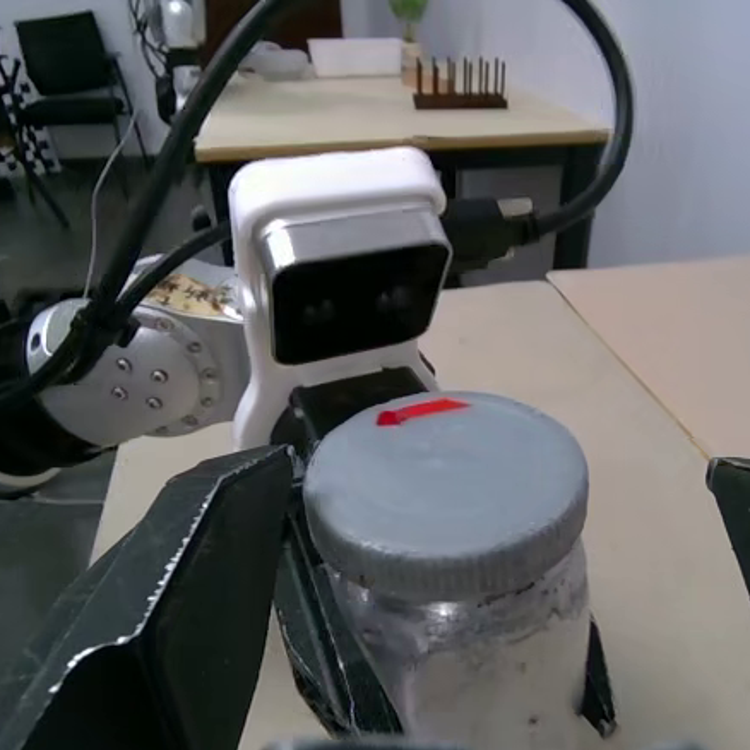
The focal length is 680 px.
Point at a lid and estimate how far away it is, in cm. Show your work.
Position in the image: (444, 488)
Edge pixels: (305, 502), (588, 491)
Size in the image = √((588 − 305)² + (502 − 491)²) = 283 px
Actual size ≈ 4.3 cm
Depth = focal length × actual size ÷ size in the image = 680 × 4.3 ÷ 283 = 10.3 cm
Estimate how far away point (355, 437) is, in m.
0.120
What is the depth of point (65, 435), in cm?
24.2
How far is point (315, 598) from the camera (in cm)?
13.6
